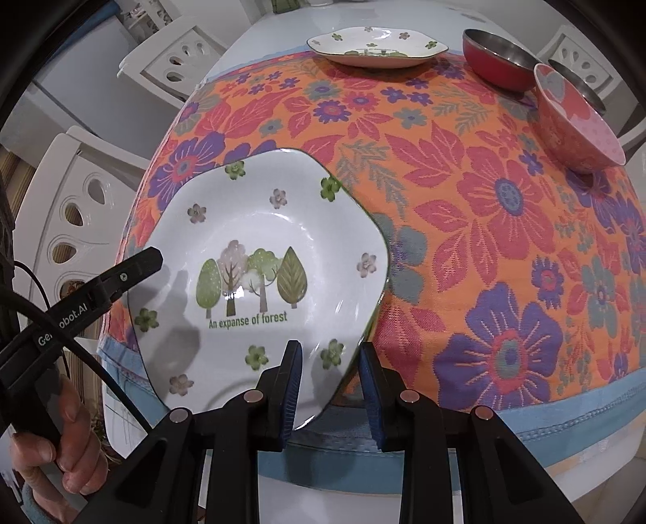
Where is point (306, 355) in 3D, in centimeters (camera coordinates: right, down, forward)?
(-1.0, 3.9, 13.8)

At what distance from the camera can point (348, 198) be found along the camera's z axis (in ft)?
0.468

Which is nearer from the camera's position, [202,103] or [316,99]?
[316,99]

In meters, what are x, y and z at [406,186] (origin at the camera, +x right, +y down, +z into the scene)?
(0.065, -0.080, 0.180)

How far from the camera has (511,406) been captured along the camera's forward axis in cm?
12.7

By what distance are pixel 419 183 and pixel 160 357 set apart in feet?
0.797

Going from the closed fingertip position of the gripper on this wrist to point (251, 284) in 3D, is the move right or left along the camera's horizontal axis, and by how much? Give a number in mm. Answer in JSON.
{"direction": "left", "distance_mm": 52}

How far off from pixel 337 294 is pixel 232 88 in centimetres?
36.2

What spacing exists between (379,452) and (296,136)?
0.278 m

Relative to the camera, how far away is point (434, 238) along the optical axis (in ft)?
0.546

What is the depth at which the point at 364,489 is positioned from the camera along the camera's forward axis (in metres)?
0.136

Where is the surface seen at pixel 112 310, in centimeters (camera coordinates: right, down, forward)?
(-24.4, 2.8, 20.7)

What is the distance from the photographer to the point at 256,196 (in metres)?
0.176

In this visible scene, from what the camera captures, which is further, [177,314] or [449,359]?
[177,314]

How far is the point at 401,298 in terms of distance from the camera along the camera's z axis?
0.529 ft

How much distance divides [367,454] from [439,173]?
22.3cm

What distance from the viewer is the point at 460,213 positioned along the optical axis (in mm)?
167

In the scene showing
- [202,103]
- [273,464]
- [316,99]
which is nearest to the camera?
[273,464]

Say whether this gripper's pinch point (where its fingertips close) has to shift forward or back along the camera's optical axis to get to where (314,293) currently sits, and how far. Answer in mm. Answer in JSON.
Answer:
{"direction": "forward", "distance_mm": 29}

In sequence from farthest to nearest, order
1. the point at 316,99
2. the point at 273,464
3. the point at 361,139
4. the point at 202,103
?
the point at 202,103 → the point at 316,99 → the point at 361,139 → the point at 273,464

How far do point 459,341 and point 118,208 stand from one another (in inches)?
20.33

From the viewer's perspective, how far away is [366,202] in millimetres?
183

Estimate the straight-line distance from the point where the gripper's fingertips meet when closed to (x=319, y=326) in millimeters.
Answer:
21

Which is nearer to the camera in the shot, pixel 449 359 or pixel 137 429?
pixel 449 359

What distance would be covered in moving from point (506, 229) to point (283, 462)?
9.84 inches

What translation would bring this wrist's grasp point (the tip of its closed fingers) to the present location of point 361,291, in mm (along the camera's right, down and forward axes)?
(18, -34, 3)

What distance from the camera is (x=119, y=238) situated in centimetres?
31.7
